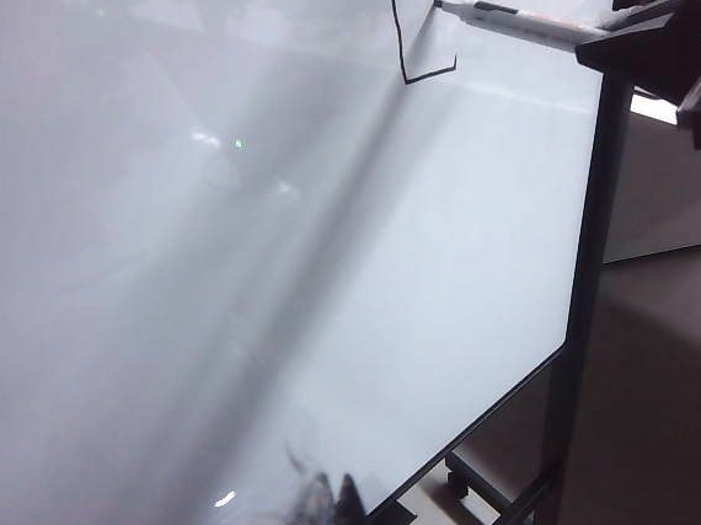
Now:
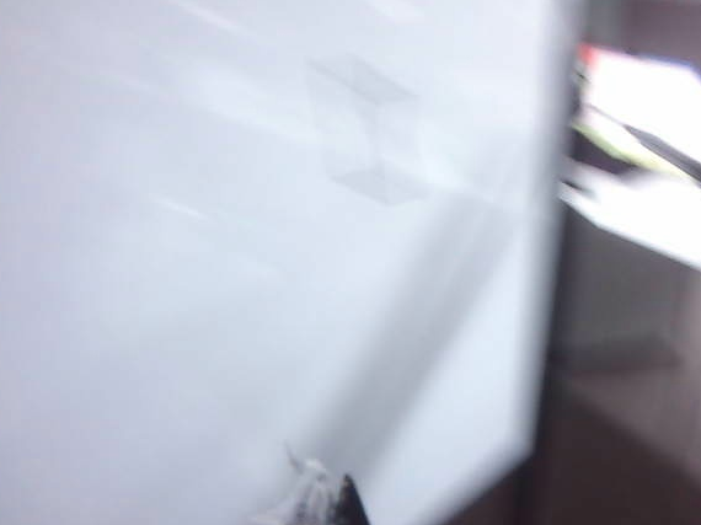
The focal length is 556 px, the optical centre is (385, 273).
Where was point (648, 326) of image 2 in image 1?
[681, 217]
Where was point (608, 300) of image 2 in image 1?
[639, 193]
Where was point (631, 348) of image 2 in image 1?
[663, 241]
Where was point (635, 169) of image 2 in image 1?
hidden
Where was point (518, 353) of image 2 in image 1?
[560, 245]
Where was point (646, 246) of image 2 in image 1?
hidden
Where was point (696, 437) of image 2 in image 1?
out of view
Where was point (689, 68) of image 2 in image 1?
out of view
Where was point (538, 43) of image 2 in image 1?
out of view
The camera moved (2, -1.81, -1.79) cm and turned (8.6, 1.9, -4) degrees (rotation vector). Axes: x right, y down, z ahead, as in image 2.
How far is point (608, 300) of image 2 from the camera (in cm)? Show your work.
Same point in image 1: (639, 193)
Lens distortion: small
With the camera's turn undone = (639, 193) rotated by (-8.6, -1.9, 4) degrees = (617, 294)
Disparity in x = 617 - 608 = 9 px, too small to triangulate
Depth ≈ 180.3 cm
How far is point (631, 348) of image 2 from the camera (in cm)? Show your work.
Same point in image 1: (663, 241)
Lens distortion: small
With the camera's turn undone = (663, 241) rotated by (-8.6, -1.9, 4) degrees = (640, 343)
Disparity in x = 640 - 631 = 9 px, too small to triangulate
Depth ≈ 194.2 cm
